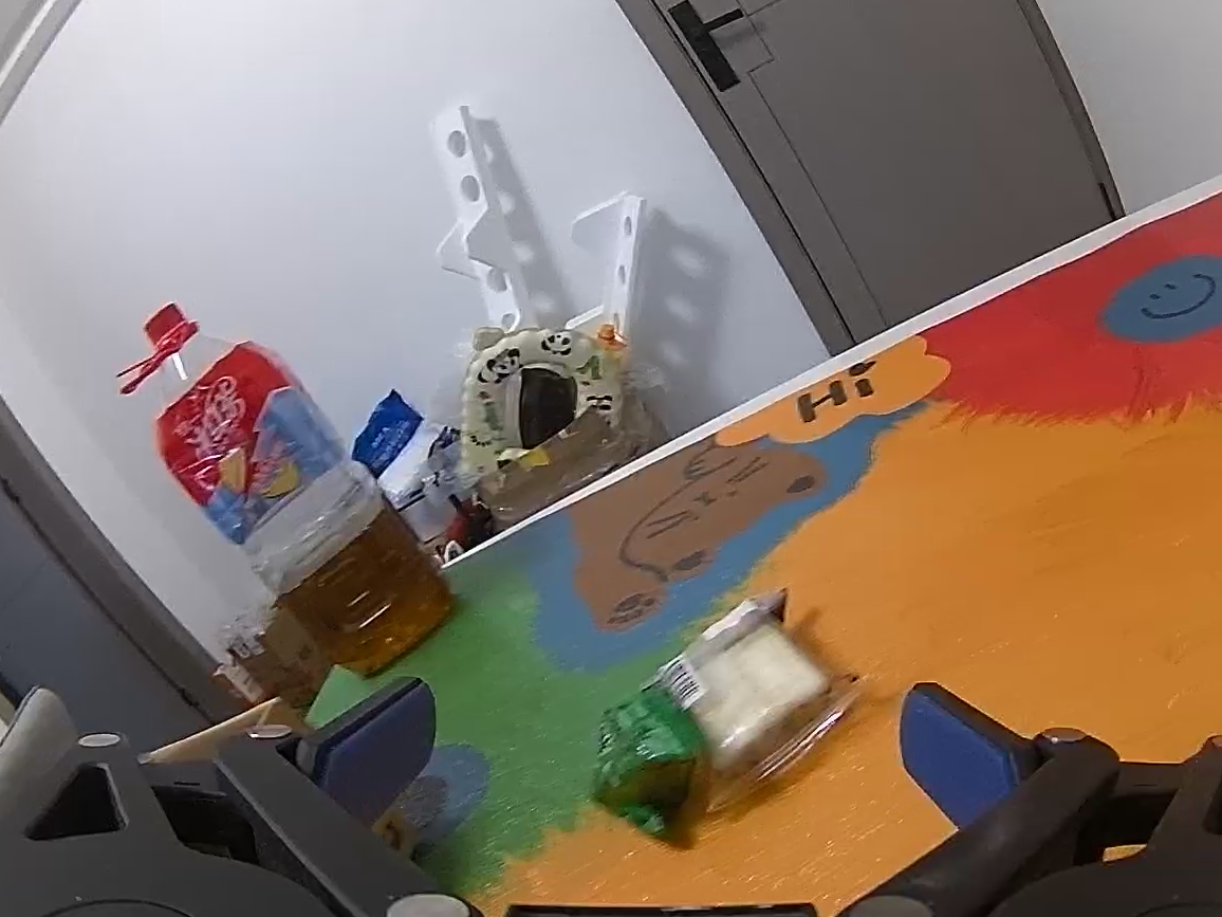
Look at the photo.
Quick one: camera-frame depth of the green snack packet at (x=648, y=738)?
Estimated at 26.2 centimeters.

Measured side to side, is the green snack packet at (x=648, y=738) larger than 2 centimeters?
Yep

